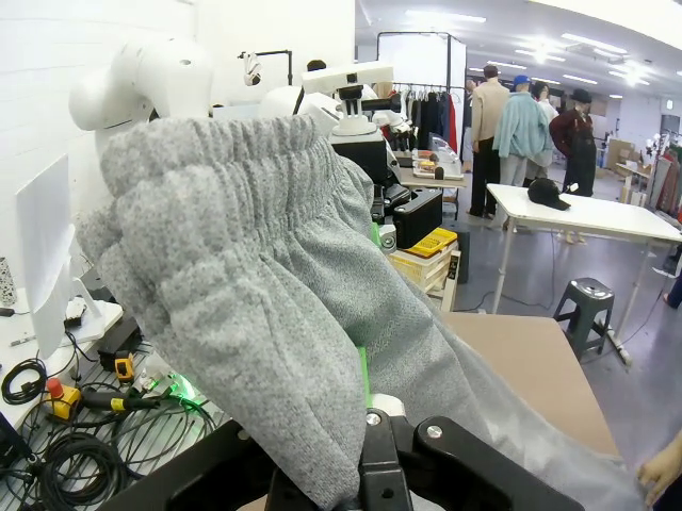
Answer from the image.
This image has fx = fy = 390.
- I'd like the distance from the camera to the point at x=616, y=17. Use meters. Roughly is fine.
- 3.20 meters
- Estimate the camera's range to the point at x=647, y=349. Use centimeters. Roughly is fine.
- 200 centimeters
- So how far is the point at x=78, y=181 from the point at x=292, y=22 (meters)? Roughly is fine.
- 2.59 meters
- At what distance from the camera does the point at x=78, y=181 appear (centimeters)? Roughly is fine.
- 245 centimeters
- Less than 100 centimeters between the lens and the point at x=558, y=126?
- No
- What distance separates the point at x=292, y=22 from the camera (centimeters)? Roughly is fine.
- 341 centimeters
